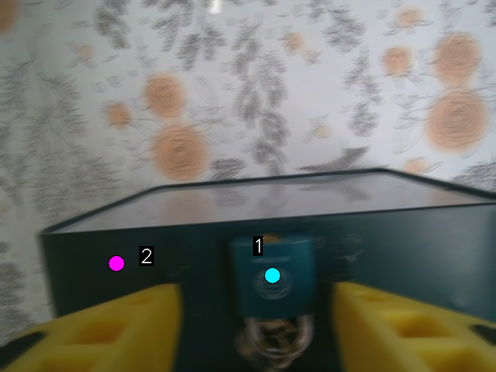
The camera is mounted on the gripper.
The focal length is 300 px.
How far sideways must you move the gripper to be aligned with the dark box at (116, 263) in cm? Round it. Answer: 5 centimetres to the left, approximately.
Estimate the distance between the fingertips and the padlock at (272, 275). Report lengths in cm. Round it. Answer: 1 centimetre away.
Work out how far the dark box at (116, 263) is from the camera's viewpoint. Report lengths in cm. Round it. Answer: About 10 centimetres.
